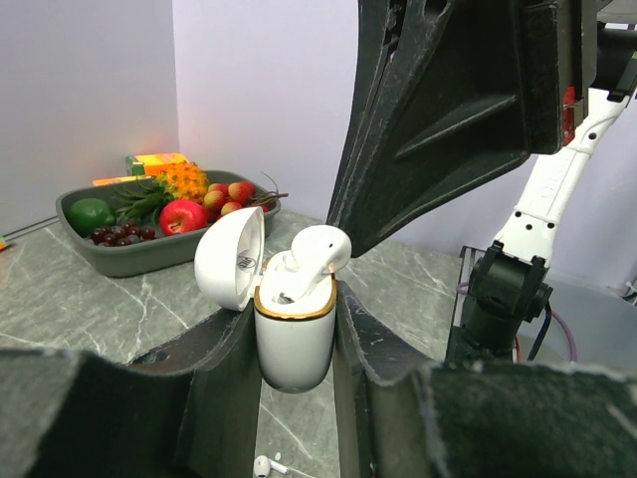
The camera depth at the spot at x=486, y=119 is 0.140 m.
Looking through the camera, the spot at x=224, y=81 is about 0.849 m away.
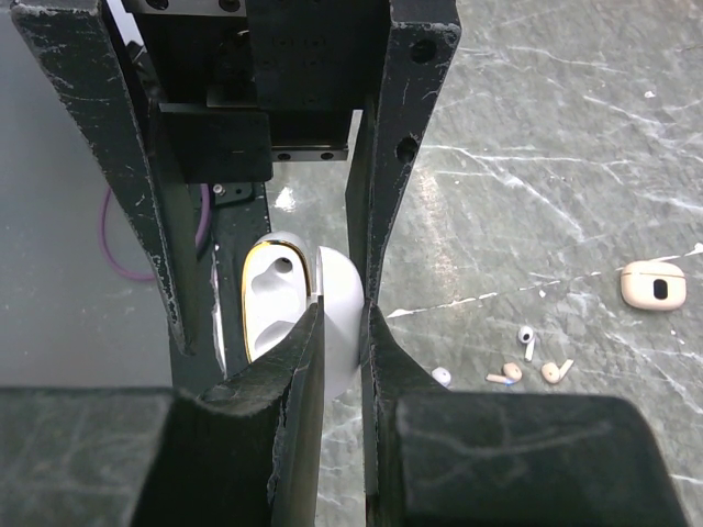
The camera depth at the spot at x=291, y=146 is 0.193 m.
Looking through the camera, the spot at x=589, y=243 is about 0.428 m away.
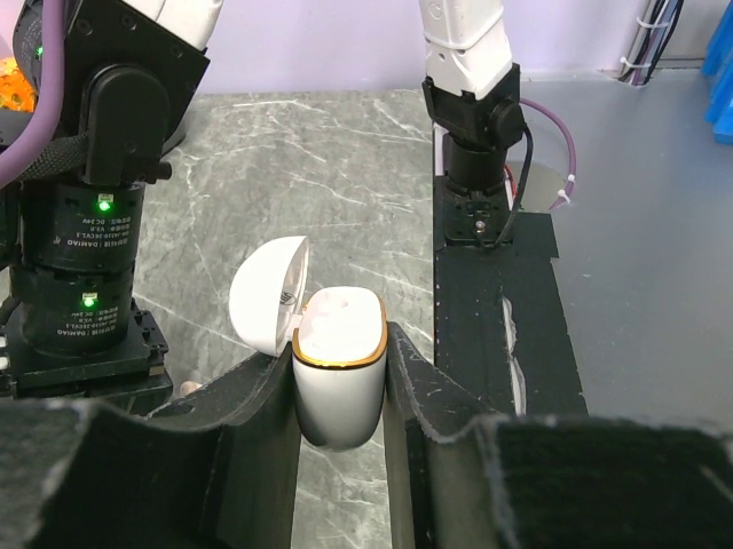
The camera depth at the spot at x=511, y=374 is 0.370 m.
Looking through the camera, the spot at x=213, y=344 is about 0.413 m away.
